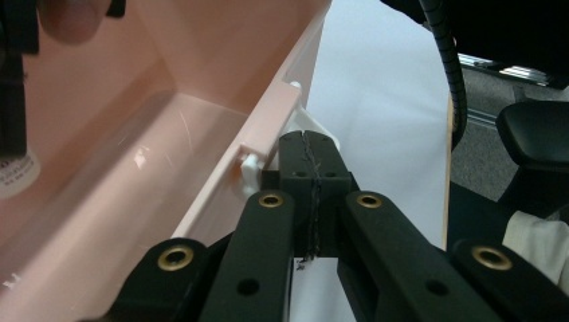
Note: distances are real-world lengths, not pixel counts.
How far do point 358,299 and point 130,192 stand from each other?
0.194m

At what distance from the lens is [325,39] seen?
346 millimetres

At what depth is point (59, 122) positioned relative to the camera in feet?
0.649

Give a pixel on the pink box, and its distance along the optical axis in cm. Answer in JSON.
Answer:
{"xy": [167, 134], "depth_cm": 24.6}

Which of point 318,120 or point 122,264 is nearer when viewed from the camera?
point 122,264

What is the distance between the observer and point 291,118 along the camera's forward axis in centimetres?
10.3

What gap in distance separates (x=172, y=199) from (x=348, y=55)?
0.804 feet

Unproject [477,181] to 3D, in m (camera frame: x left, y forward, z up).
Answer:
(-0.674, 1.013, -0.072)

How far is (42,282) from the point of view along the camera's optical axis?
0.572 ft

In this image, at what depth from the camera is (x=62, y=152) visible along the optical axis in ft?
0.679

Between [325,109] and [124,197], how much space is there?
7.33 inches

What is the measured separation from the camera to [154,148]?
23.7 cm

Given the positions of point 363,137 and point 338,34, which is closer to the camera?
point 363,137

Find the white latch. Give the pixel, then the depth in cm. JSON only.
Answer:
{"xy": [251, 164], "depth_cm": 7.7}

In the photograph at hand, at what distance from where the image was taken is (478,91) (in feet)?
4.288

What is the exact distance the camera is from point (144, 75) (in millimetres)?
251

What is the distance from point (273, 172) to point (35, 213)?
0.657 feet

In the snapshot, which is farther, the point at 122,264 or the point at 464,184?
the point at 464,184

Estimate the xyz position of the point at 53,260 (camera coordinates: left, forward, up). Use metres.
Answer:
(0.146, 0.182, -0.063)
